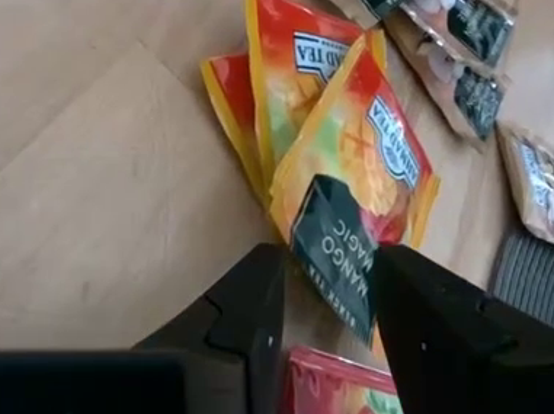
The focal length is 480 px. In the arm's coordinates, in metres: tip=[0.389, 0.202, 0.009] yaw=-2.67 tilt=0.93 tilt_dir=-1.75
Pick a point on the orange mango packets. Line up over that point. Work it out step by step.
Orange mango packets: pixel (346, 164)
Where the gripper would land: (327, 256)
Error right in the image: about 0.006 m
Error up in the image: about 0.024 m
Image right, in the arm's axes = (cos(yaw), sin(yaw)) = (cos(-2.67), sin(-2.67)) = (-0.891, -0.454)
Image up, in the arm's axes = (-sin(yaw), cos(yaw)) = (0.454, -0.891)
Move = error right * image right + error up * image up = 0.006 * (-0.891, -0.454) + 0.024 * (0.454, -0.891) = (0.006, -0.024) m
New position = tip + move = (0.389, 0.202) + (0.006, -0.024) = (0.395, 0.178) m
Distance to move = sqrt(0.006^2 + (-0.024)^2) = 0.025 m
Already lined up (within 0.02 m)? 0.025 >= 0.02, so no
